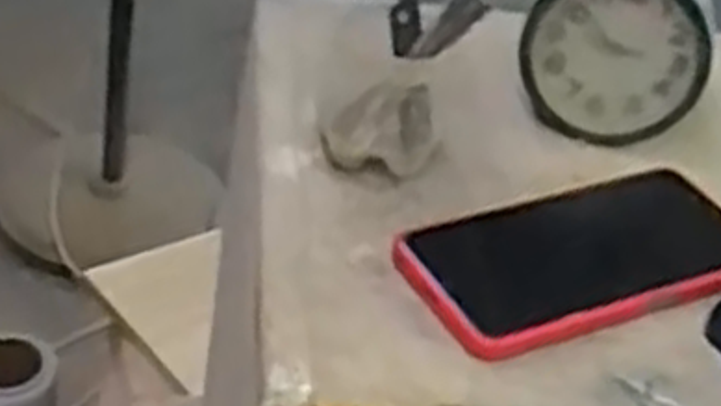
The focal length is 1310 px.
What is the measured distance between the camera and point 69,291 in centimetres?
189.0

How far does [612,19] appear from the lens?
2.153 feet

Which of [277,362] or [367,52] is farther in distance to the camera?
[367,52]

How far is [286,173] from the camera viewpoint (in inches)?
24.34

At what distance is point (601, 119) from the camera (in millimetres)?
682

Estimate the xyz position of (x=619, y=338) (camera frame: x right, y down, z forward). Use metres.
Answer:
(0.108, 0.057, 0.555)

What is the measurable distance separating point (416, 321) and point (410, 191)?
0.088m

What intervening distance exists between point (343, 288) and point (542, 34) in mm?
185

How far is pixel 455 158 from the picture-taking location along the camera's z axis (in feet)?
2.029

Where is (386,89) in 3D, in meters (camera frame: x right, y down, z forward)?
(0.012, -0.052, 0.604)

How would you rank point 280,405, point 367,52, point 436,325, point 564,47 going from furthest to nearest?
point 564,47, point 367,52, point 436,325, point 280,405

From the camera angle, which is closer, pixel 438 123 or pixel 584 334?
pixel 584 334

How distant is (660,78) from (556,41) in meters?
0.054

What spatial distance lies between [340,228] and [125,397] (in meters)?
0.547

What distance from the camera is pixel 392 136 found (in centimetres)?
61.2

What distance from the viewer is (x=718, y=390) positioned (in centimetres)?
54.8

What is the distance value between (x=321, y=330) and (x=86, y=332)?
4.571 feet

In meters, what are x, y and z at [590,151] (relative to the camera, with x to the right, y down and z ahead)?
(0.118, -0.027, 0.681)

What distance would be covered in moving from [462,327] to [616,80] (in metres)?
0.194

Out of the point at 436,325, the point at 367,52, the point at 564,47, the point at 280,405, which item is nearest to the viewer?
the point at 280,405

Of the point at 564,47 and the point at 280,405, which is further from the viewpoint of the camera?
the point at 564,47

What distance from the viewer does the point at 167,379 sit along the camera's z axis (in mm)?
1094

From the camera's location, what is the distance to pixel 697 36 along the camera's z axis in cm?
64.6
